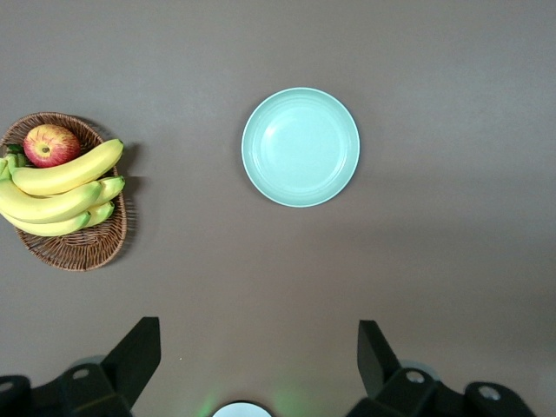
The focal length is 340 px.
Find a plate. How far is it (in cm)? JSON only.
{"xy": [300, 142], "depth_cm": 58.8}
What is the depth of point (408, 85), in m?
0.570
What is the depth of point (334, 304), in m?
0.660
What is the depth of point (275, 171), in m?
0.597
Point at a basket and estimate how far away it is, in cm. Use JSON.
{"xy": [85, 249], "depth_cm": 62.5}
